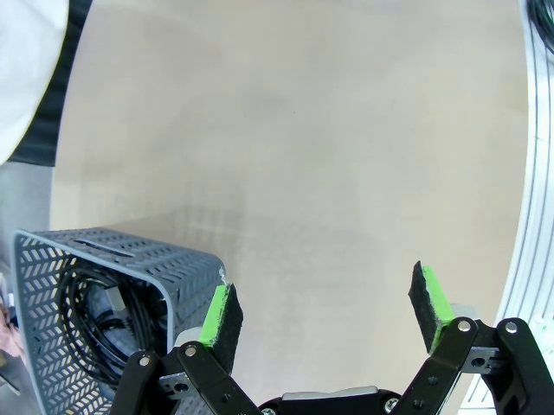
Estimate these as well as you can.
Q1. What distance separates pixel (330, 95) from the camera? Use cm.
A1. It's 29.4 cm away.

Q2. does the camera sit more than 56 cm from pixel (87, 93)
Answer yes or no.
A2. no

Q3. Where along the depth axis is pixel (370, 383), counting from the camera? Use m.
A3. 0.306 m, roughly.

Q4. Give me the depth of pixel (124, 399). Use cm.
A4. It's 7.2 cm away.

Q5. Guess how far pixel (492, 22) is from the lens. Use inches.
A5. 9.7 in or so.

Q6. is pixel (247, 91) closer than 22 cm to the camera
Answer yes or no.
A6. no

